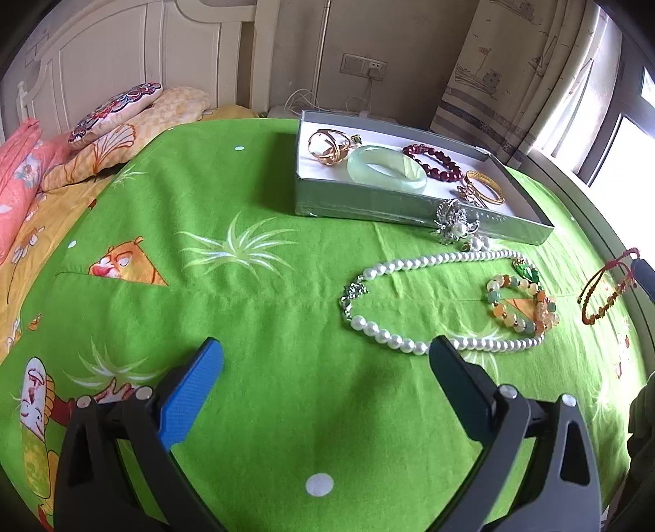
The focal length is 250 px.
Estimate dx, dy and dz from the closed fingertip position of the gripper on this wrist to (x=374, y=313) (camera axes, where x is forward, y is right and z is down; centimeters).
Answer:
(0.8, 2.7, -1.0)

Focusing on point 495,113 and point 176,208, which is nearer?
point 176,208

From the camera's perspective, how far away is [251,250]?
15.4cm

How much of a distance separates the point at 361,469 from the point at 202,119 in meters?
0.92

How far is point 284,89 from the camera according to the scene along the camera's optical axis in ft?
2.54

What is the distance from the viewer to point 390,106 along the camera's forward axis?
858 mm

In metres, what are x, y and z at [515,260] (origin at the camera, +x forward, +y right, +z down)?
(0.192, 0.181, -0.010)

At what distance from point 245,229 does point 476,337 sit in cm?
17.0

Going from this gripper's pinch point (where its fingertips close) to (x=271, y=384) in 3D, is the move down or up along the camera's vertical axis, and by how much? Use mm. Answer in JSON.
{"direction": "down", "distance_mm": 18}

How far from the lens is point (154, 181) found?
187mm

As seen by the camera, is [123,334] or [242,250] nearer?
[123,334]

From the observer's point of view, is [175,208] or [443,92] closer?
[175,208]

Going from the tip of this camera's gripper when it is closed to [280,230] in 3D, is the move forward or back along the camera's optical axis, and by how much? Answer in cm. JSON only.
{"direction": "forward", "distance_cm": 3.9}

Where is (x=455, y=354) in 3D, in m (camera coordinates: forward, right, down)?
(0.090, 0.052, 0.034)

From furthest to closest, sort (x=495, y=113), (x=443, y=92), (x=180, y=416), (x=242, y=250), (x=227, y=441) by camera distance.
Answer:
(x=443, y=92)
(x=495, y=113)
(x=242, y=250)
(x=227, y=441)
(x=180, y=416)

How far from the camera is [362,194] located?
0.548ft

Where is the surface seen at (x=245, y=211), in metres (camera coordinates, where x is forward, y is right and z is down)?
(0.176, -0.060, -0.043)

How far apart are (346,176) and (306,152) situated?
0.06 metres

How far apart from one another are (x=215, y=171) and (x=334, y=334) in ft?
0.61

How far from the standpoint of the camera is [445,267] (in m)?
0.17

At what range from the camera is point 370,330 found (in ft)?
0.42

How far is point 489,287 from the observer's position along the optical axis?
16.0 centimetres

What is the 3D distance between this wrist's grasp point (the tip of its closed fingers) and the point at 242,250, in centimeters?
7.4

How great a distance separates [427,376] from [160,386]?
0.12 metres

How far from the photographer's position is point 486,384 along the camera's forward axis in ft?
0.23

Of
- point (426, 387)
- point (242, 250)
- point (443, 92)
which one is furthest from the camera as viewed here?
point (443, 92)

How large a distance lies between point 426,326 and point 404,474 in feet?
0.28
